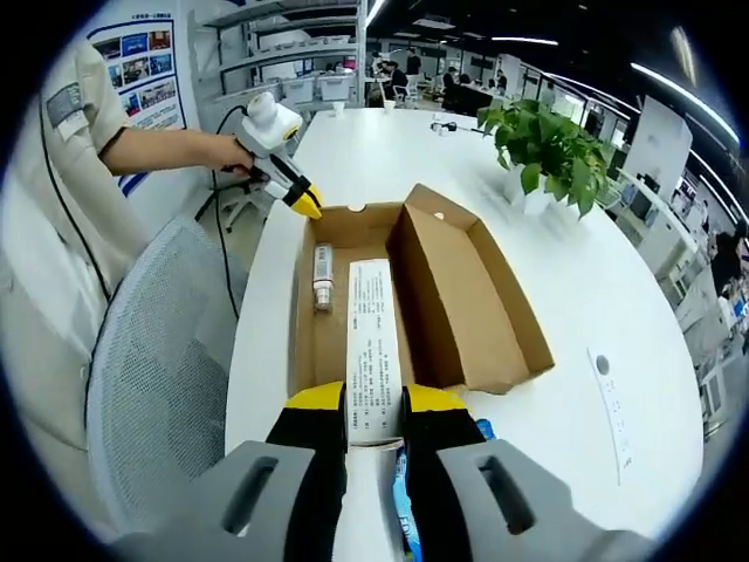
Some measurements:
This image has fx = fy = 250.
Query: Can the hand, opened 5 centimeters, get around the white carton?
Result: Yes
